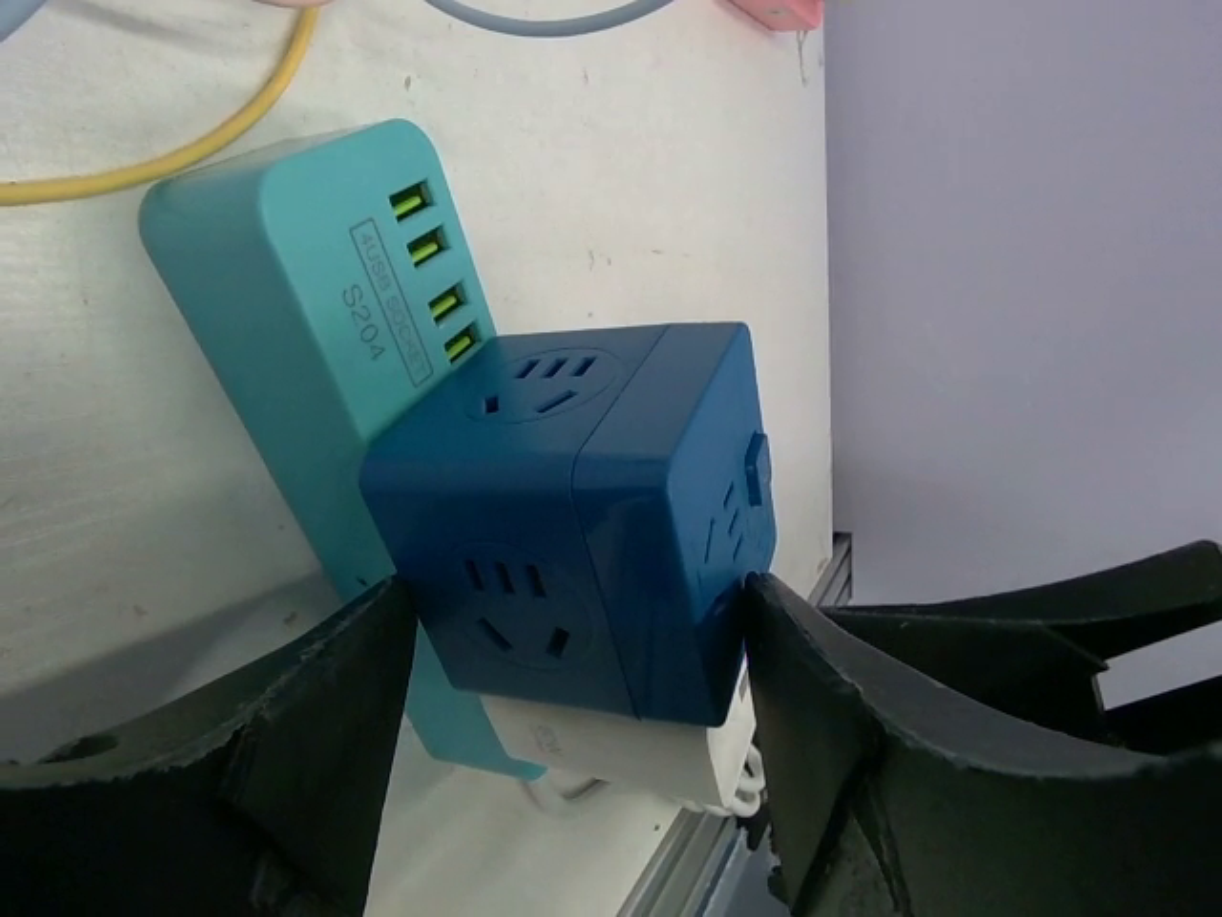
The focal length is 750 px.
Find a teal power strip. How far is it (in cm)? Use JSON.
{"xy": [270, 270], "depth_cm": 12.2}
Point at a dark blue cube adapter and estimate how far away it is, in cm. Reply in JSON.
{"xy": [575, 514], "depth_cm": 11.5}
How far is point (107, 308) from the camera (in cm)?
12.5
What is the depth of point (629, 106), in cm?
30.2
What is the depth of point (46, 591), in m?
0.118
